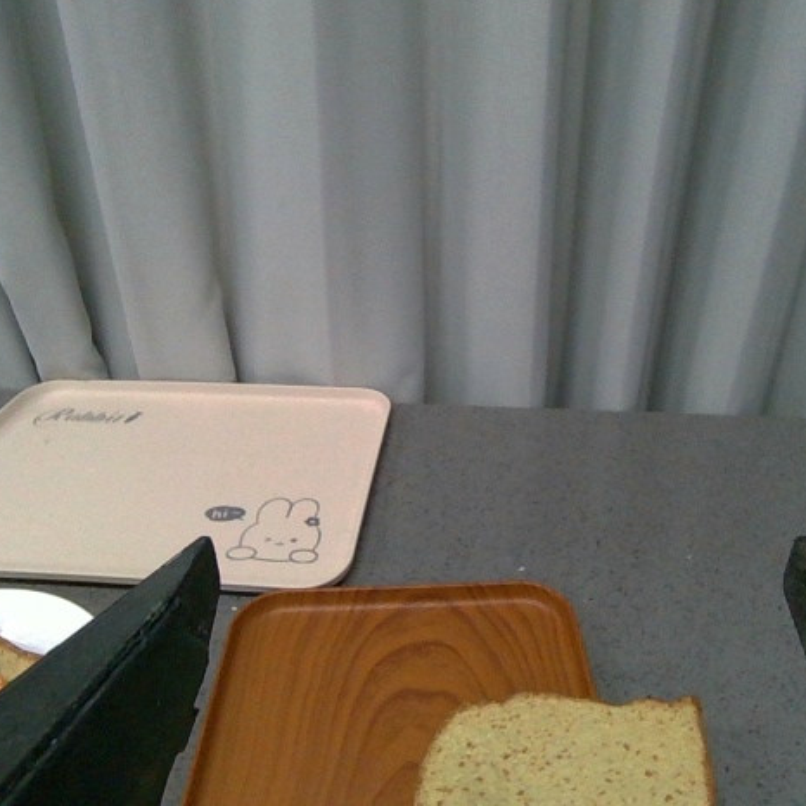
Input: How far sideways must you move the gripper to be aligned with the plate at (37, 620) in m?
Output: left by 0.254
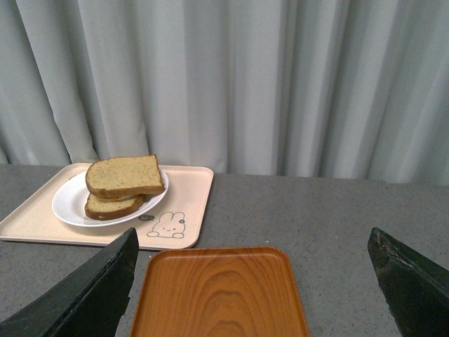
Input: How far sideways must you move the gripper to be aligned with the orange tray at (222, 291) in m?
Output: left by 0.013
